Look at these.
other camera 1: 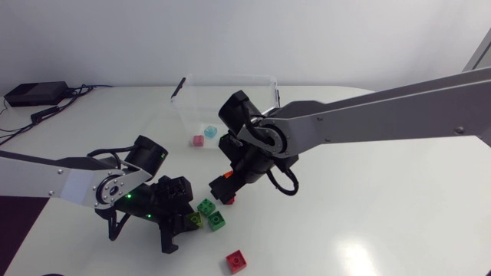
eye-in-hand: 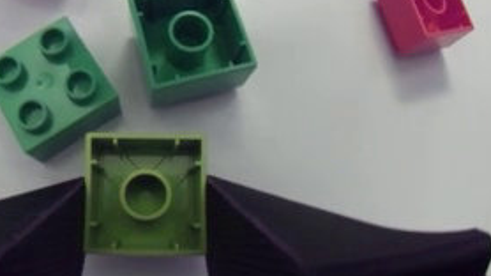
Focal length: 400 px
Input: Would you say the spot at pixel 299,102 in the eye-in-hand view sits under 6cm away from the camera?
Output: nope
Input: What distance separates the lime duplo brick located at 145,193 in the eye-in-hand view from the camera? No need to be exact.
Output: about 11cm
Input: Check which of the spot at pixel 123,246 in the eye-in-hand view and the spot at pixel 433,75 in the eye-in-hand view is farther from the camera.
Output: the spot at pixel 433,75 in the eye-in-hand view
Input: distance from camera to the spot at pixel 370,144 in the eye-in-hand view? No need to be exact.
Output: about 15cm
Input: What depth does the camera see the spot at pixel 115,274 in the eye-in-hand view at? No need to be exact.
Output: about 12cm
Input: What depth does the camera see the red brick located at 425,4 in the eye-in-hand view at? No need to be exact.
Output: about 14cm
